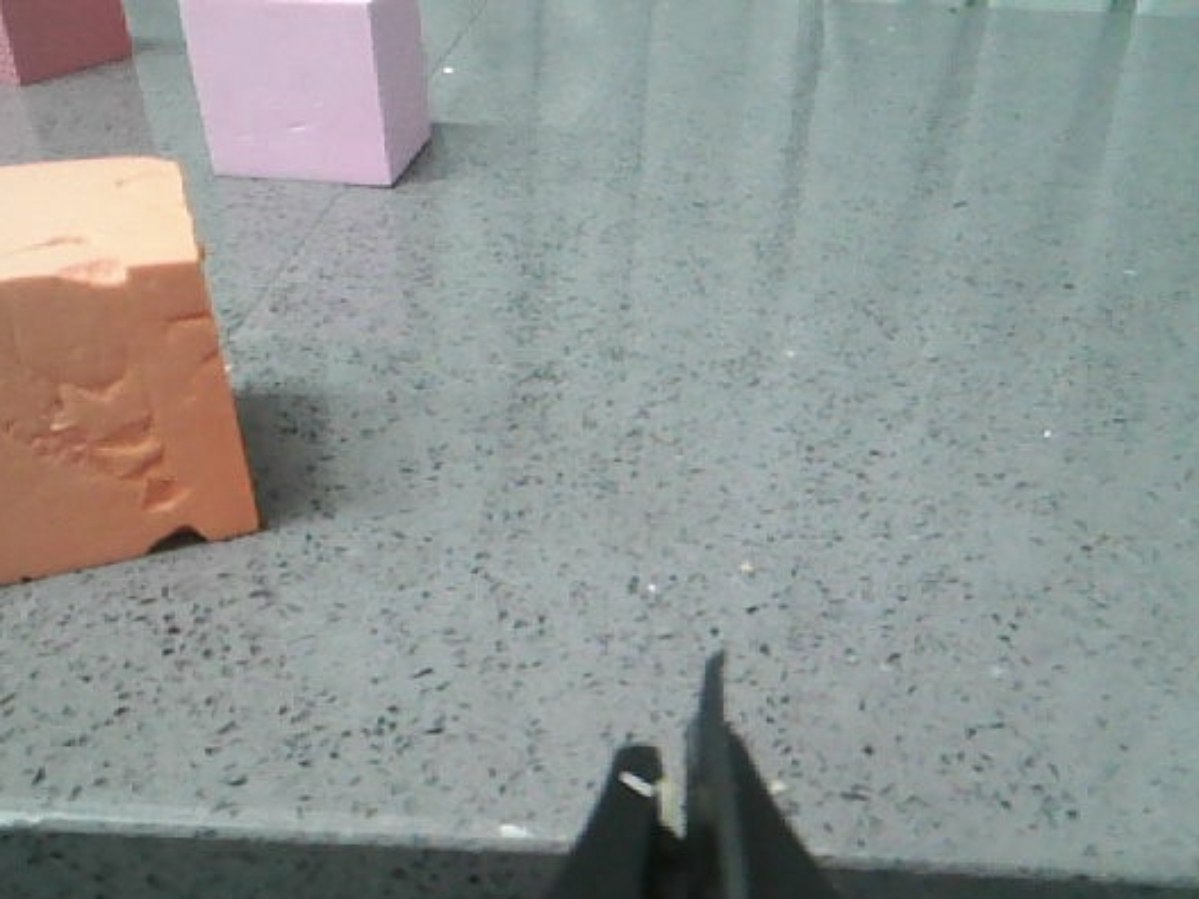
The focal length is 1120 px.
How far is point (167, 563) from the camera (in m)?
0.221
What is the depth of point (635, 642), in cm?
20.7
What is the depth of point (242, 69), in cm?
37.3
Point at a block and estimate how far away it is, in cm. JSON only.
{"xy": [89, 426], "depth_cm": 20.3}
